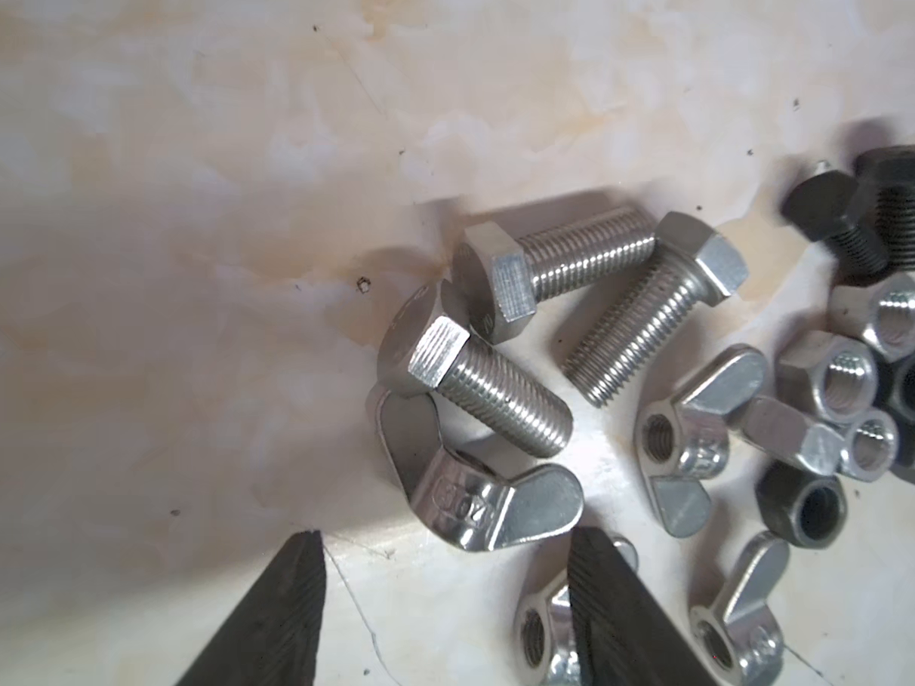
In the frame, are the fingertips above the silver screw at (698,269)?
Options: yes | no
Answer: no
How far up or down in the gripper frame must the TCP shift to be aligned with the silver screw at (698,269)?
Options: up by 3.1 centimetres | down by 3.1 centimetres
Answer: up by 3.1 centimetres
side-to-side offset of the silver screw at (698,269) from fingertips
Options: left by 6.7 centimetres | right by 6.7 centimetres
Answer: right by 6.7 centimetres
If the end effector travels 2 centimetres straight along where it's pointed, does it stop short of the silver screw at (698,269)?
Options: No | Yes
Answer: Yes
